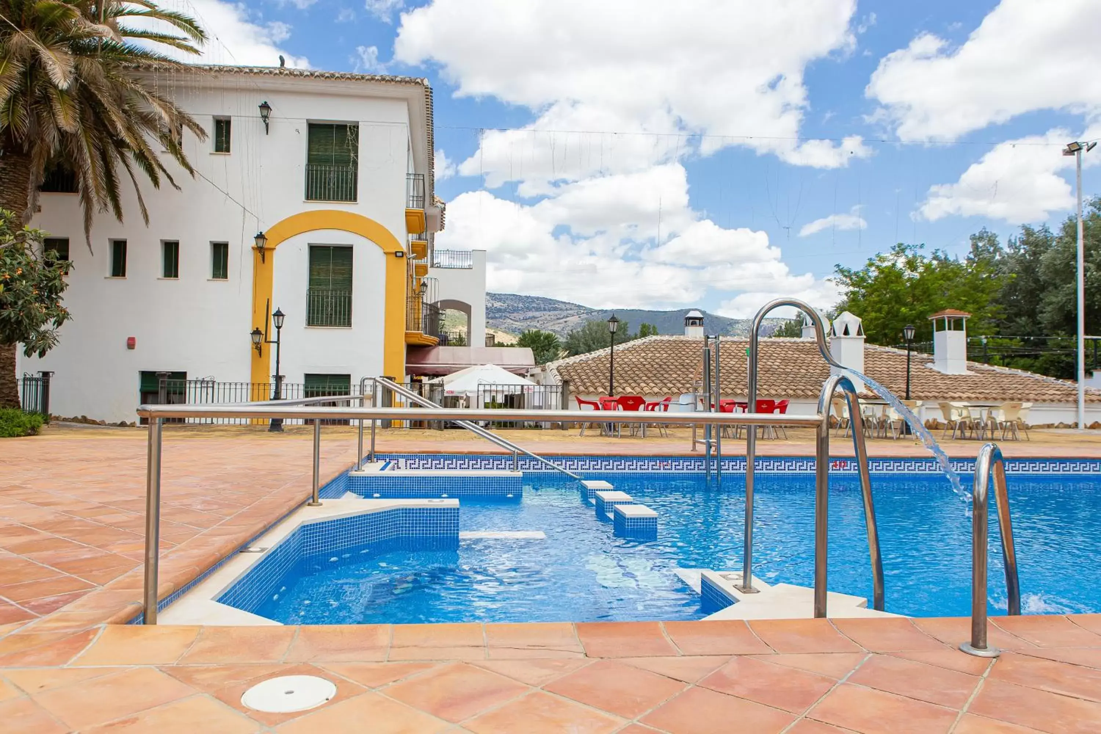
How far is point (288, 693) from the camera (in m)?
2.238
